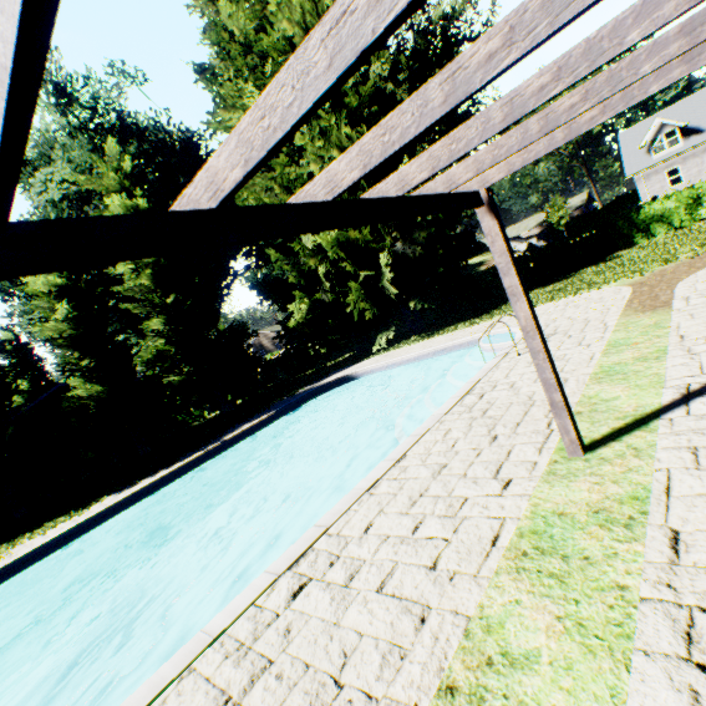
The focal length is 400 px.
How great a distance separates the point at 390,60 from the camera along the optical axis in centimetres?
2023

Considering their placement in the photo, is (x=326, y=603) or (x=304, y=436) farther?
(x=304, y=436)

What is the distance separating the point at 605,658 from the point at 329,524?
3.34 meters

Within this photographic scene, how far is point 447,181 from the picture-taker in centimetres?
351

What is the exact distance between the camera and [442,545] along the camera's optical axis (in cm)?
379

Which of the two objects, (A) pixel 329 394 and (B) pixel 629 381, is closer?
(B) pixel 629 381

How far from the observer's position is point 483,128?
97.7 inches

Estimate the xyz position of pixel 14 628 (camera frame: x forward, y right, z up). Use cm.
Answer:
(988, -847, -689)

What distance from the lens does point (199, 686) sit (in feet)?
10.8

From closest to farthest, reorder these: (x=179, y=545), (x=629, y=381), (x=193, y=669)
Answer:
1. (x=193, y=669)
2. (x=629, y=381)
3. (x=179, y=545)

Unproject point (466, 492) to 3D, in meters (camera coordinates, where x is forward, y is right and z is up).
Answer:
(4.55, 1.30, -1.61)

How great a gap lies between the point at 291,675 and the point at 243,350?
22.6 meters

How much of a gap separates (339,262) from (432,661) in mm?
19808

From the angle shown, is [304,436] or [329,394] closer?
[304,436]

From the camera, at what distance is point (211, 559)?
1141 centimetres

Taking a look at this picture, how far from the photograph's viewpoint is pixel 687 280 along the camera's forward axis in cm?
977

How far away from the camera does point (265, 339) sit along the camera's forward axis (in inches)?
2820

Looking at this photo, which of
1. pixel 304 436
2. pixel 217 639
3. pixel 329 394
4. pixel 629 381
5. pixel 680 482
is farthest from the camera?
pixel 329 394

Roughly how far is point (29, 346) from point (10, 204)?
7366 centimetres

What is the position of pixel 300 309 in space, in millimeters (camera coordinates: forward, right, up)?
(23581, -3085, 2549)

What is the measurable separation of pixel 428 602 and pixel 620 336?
270 inches

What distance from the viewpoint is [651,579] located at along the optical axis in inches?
102

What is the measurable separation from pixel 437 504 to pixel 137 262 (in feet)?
73.7
